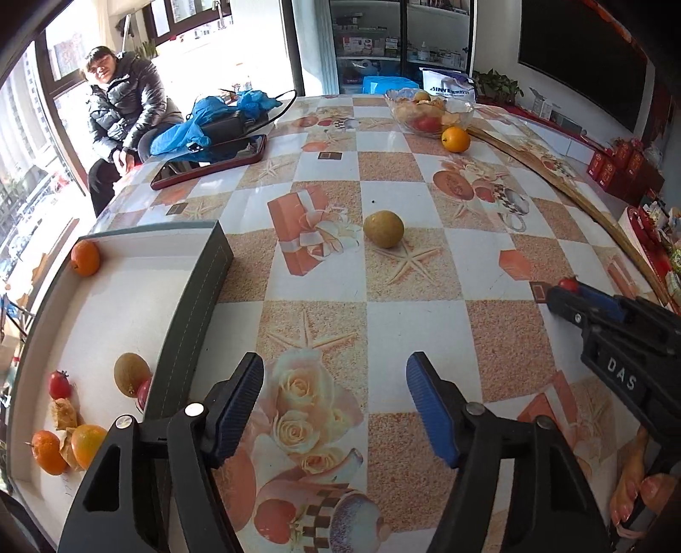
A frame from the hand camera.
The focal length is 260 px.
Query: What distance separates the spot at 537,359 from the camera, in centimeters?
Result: 12.4 cm
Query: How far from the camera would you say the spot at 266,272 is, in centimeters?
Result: 17.3 cm
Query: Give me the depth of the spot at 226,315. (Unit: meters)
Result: 0.157 m
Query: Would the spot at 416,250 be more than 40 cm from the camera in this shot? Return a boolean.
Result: False
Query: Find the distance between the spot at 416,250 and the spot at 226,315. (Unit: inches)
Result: 5.3 in
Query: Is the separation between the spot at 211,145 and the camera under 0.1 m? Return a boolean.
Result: False
